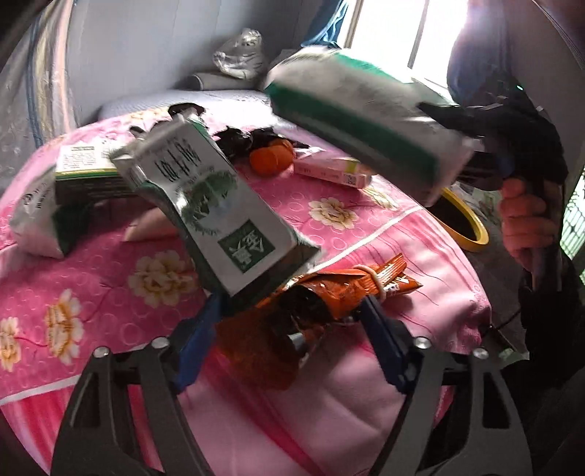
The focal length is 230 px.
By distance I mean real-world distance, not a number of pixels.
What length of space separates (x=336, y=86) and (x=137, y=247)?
0.602 feet

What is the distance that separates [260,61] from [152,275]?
218.0cm

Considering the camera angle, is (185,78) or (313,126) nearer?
(313,126)

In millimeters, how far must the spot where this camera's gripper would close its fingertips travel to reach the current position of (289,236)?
35

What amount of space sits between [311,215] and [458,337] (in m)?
0.179

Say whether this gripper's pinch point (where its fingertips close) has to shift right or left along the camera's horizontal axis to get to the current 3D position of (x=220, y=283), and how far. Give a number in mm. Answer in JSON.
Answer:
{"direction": "left", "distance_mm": 38}

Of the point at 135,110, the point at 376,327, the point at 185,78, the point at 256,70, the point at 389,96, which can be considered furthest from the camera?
the point at 256,70

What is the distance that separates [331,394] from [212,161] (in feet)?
0.526

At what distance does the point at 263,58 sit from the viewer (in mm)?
1573

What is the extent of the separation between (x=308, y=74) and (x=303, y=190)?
13.5 centimetres

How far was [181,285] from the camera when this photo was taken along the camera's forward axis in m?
0.131

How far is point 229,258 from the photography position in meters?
0.119

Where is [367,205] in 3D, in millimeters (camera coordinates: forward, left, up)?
(245, -85, 36)

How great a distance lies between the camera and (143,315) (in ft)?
0.357

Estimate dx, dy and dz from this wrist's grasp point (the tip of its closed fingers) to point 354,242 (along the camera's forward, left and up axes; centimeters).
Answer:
(6.6, -5.5, 3.0)

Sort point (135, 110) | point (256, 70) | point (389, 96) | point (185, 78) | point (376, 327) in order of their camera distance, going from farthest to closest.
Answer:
1. point (256, 70)
2. point (185, 78)
3. point (135, 110)
4. point (389, 96)
5. point (376, 327)

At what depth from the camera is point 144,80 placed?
116.3 cm

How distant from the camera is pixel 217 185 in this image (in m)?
0.136

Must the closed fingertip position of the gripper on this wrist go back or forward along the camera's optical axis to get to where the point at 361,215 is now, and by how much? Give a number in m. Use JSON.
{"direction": "forward", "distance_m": 0.099}

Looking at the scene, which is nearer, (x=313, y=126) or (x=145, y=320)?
(x=145, y=320)

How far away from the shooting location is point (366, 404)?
92 mm

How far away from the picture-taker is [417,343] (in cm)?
6.8

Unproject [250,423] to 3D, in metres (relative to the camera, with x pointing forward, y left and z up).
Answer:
(0.080, 0.021, -0.090)

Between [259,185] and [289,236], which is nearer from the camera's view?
[289,236]

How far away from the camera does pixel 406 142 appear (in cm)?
11.1

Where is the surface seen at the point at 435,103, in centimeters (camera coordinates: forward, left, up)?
(10.3, -9.0, 8.5)

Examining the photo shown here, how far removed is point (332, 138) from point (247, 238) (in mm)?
84
